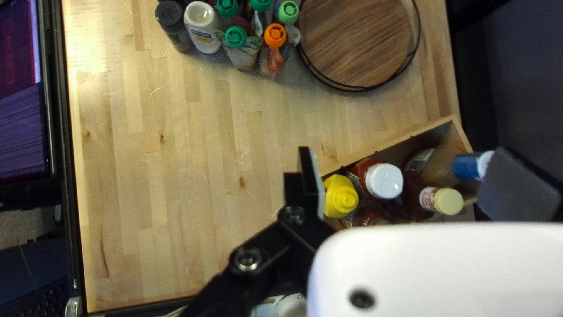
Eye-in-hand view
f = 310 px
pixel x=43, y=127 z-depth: 0.557m
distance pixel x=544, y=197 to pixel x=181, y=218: 0.552m
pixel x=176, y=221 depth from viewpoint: 0.581m
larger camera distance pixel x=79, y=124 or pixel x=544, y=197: pixel x=79, y=124
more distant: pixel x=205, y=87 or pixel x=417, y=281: pixel x=205, y=87
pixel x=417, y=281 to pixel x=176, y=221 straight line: 0.562m
